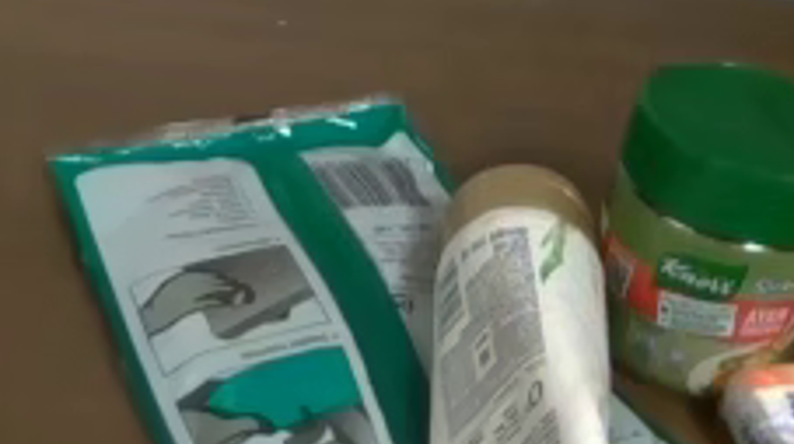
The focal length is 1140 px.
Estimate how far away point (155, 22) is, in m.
0.530
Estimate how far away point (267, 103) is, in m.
0.478
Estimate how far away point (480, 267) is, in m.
0.314
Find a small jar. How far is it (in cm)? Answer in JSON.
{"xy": [743, 173], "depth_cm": 30.5}
